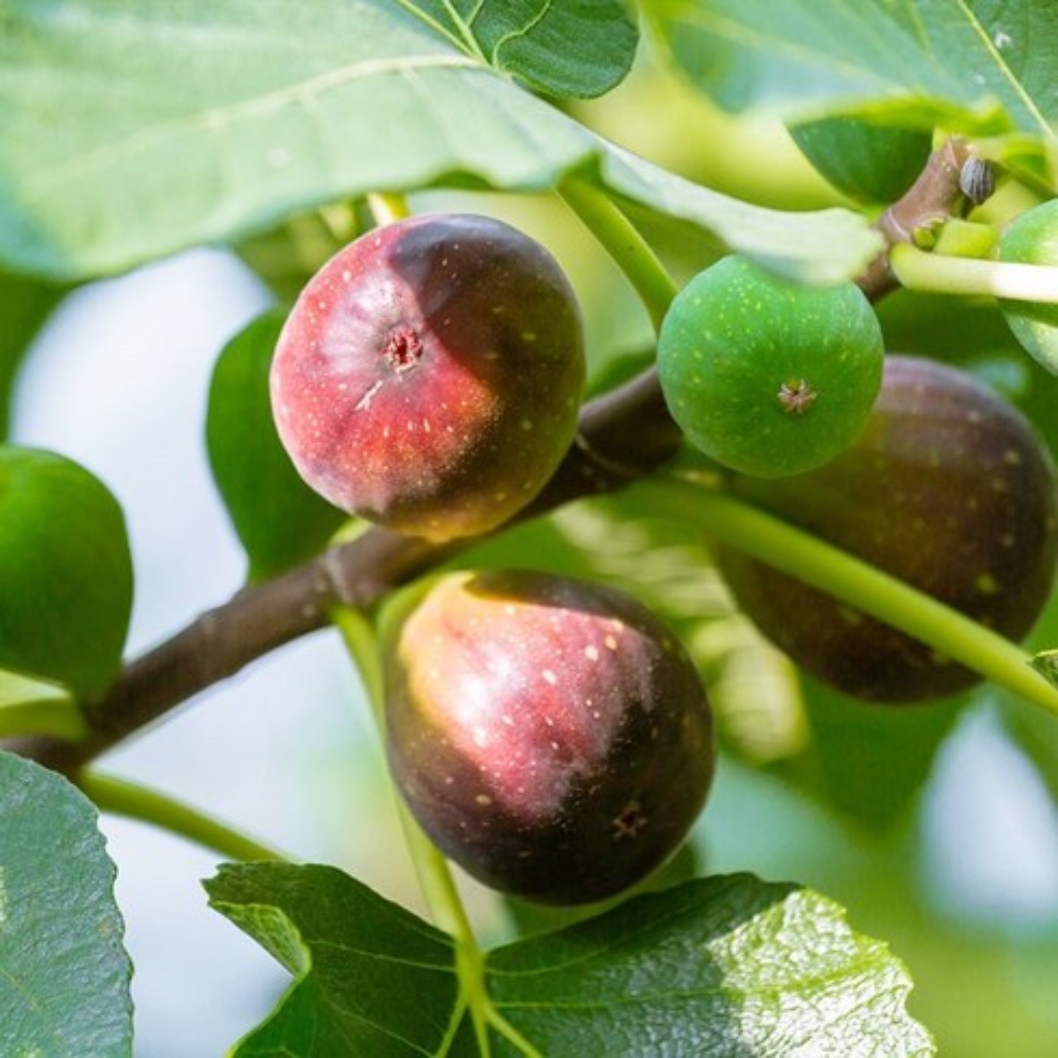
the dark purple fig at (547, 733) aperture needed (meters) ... 0.043
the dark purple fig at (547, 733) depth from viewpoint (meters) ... 0.448
